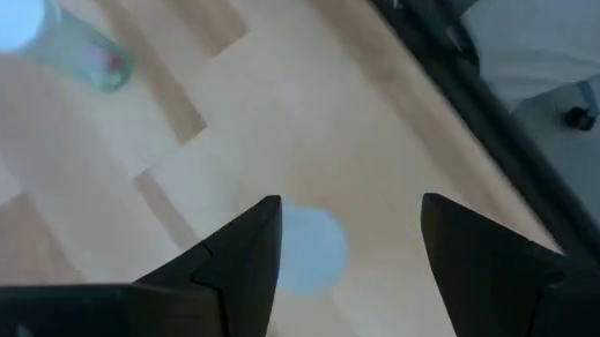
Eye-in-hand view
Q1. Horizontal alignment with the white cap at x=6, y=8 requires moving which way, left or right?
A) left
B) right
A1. A) left

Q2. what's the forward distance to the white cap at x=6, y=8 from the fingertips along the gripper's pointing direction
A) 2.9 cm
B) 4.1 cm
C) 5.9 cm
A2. A) 2.9 cm

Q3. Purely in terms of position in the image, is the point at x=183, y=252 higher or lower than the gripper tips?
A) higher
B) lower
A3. B) lower

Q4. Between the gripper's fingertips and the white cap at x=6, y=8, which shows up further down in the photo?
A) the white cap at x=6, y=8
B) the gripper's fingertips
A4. B) the gripper's fingertips

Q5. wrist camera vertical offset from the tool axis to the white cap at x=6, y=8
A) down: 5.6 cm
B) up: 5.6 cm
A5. B) up: 5.6 cm

